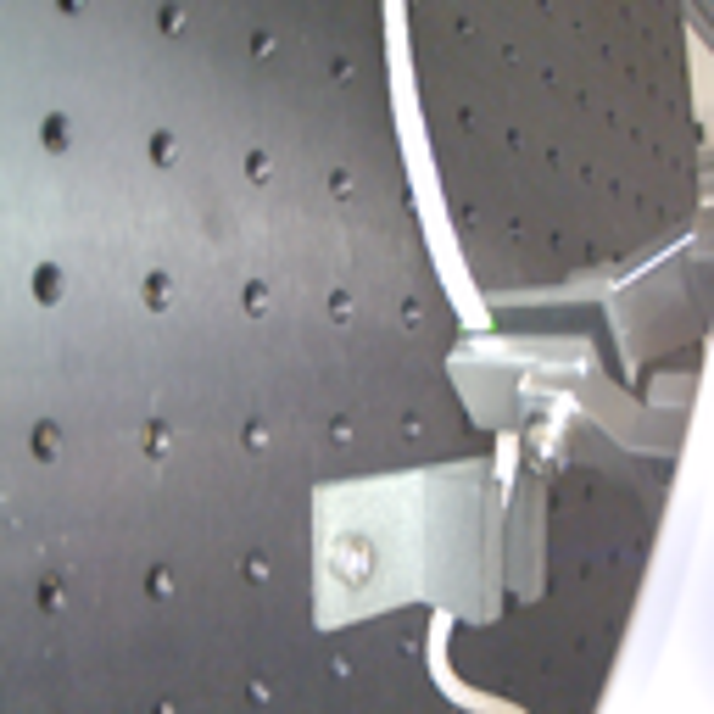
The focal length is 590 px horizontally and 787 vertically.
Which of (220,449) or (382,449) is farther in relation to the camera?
(382,449)

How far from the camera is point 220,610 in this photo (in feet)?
0.438

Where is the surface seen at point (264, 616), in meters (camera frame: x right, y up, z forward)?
(-0.022, -0.047, 0.140)

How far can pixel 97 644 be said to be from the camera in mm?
116

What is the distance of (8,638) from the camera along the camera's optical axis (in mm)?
105

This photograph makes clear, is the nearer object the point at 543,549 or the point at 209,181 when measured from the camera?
the point at 209,181

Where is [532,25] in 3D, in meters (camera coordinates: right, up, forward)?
(0.068, 0.096, 0.205)

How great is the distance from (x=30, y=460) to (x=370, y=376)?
0.088m

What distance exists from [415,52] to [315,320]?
2.83 inches

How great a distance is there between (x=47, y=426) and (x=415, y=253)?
10.5 cm

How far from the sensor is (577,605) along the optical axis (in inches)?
8.67

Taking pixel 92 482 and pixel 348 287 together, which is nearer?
pixel 92 482

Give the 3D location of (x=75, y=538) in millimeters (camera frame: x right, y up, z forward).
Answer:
(-58, -28, 114)

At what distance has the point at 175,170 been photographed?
128mm

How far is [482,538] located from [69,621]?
9.9 cm

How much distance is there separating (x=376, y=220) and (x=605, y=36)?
0.155m

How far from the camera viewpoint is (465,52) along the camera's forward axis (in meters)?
0.183

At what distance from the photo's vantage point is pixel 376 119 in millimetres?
161

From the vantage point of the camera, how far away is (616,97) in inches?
9.51

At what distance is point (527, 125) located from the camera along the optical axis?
0.660 feet

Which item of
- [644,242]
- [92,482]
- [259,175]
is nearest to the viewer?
[92,482]

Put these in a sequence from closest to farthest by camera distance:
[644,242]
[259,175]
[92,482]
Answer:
[92,482] → [259,175] → [644,242]
